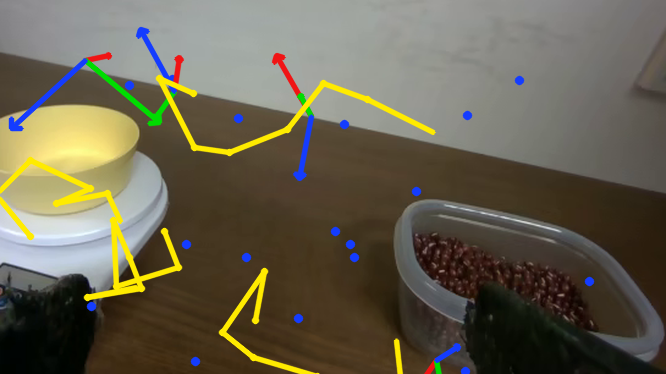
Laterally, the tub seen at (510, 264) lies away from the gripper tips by 0.18 m to the right.
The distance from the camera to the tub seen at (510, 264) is 0.32 m.
